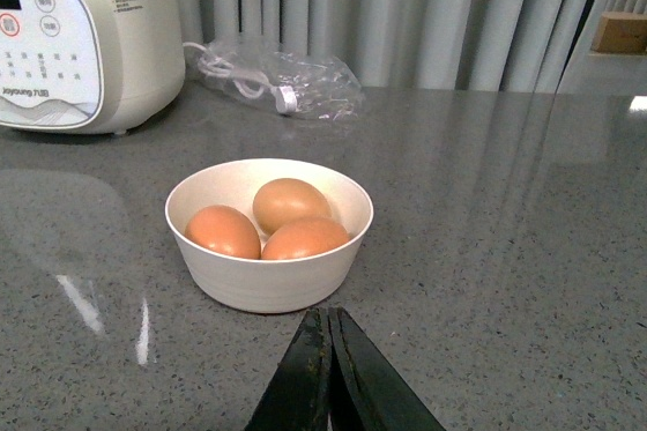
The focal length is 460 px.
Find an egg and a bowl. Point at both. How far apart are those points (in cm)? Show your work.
Egg: at (222, 229), depth ≈ 25.4 cm
Bowl: at (250, 285), depth ≈ 23.5 cm
Difference across the image ≈ 3.3 cm
Depth difference = 25.4 - 23.5 = 1.9 cm
Distance = sqrt(difference across the image^2 + depth difference^2) = sqrt(3.3^2 + 1.9^2) = 3.8 cm
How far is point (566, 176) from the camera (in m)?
0.429
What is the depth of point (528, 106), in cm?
62.1
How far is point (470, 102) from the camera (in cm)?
63.3
